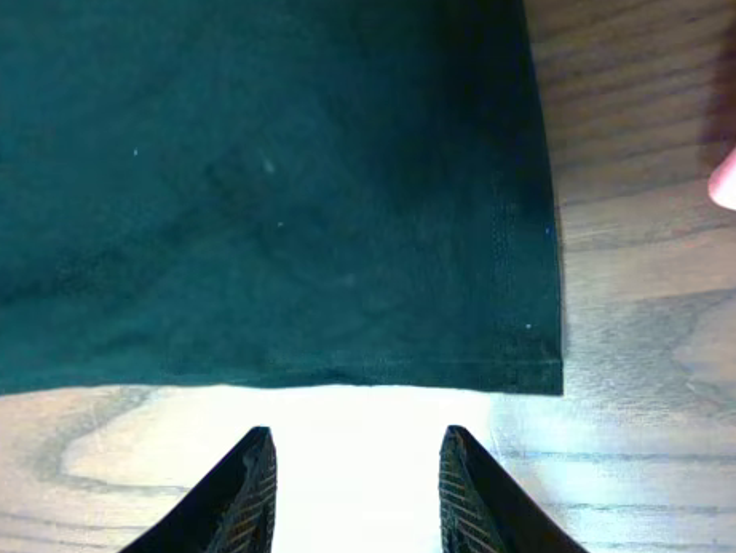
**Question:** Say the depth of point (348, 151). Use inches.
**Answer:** About 6 in

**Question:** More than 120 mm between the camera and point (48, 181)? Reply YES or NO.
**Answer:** YES

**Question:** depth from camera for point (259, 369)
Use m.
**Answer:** About 0.18 m

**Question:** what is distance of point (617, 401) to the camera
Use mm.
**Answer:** About 155 mm

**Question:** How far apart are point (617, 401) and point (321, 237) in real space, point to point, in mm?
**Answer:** About 101 mm

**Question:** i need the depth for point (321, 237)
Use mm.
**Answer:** About 154 mm

